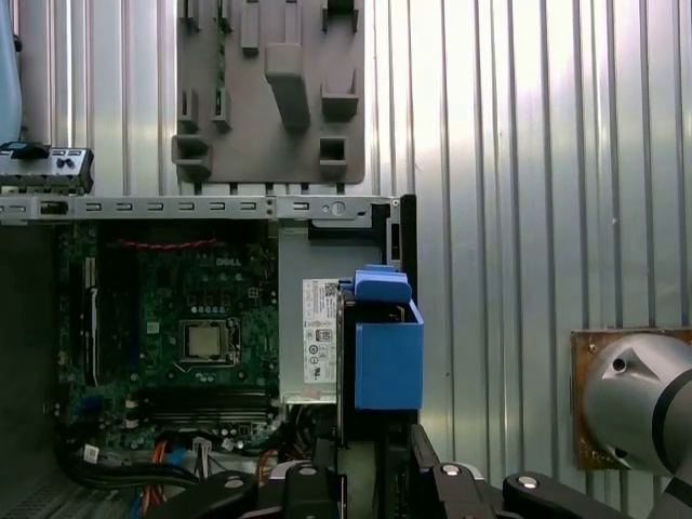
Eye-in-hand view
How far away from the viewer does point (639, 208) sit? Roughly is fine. 49 cm
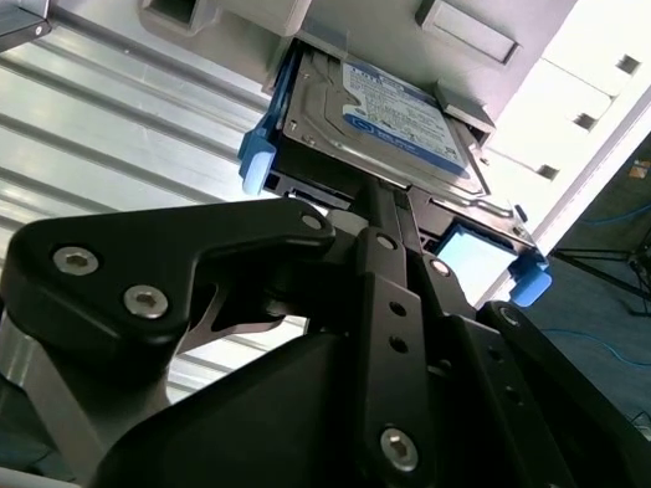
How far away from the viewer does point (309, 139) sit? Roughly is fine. 16 cm
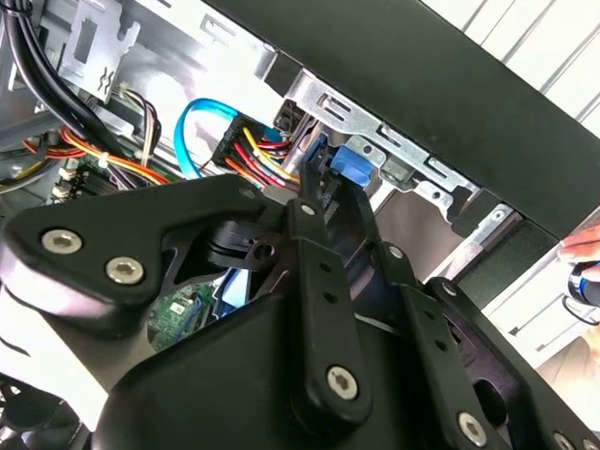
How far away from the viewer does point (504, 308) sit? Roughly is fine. 38 cm
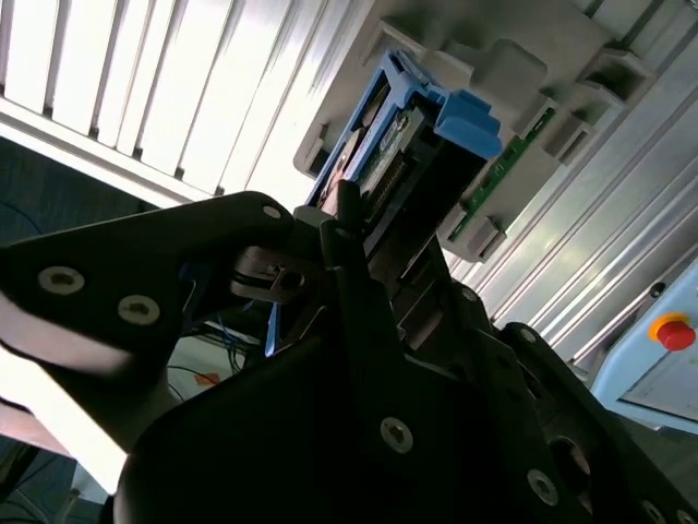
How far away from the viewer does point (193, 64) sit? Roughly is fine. 35 cm
